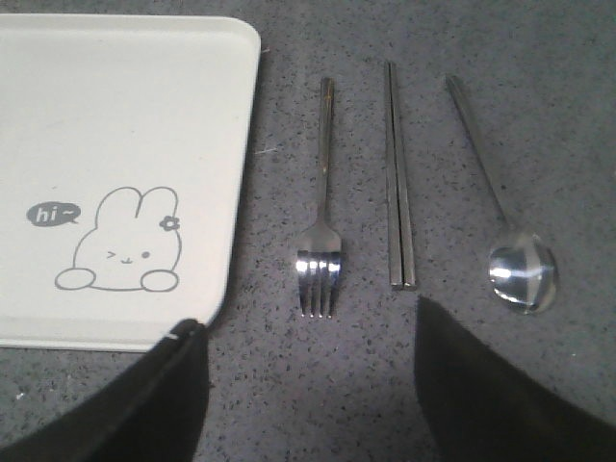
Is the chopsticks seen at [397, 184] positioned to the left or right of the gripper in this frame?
right
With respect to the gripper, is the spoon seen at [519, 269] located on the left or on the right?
right
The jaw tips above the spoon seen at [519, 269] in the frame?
no
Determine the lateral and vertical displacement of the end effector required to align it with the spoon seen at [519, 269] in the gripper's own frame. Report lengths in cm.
right: 11.3 centimeters; down: 4.7 centimeters
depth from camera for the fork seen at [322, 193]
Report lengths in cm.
29.1 centimeters
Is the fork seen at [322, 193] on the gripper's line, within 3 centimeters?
yes
